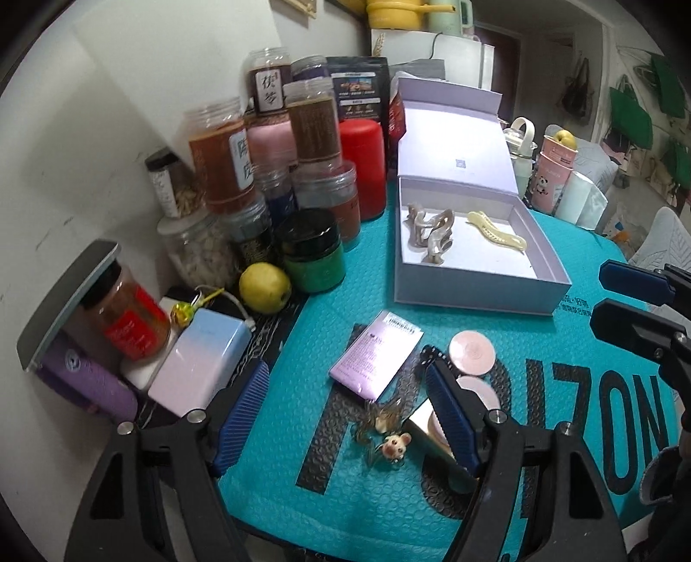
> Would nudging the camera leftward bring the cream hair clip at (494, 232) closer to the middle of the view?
No.
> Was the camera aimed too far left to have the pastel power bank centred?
No.
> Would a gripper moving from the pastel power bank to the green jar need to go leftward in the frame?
No.
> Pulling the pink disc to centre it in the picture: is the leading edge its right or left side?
Left.
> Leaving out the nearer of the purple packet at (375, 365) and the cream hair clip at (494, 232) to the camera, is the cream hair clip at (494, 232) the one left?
Yes.
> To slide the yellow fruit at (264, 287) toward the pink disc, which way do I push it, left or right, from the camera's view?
Right.
